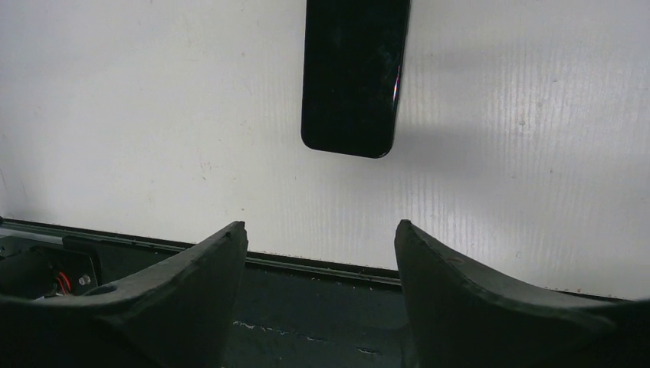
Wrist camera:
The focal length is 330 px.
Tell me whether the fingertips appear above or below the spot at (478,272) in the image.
The fingertips appear above the spot at (478,272) in the image.
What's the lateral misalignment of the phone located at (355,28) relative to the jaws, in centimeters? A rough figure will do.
It comes to 2 centimeters to the right.
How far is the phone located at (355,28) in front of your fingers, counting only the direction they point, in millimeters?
Around 141 millimeters forward.
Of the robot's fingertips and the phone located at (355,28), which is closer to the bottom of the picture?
The robot's fingertips are closer to the bottom edge than the phone located at (355,28).
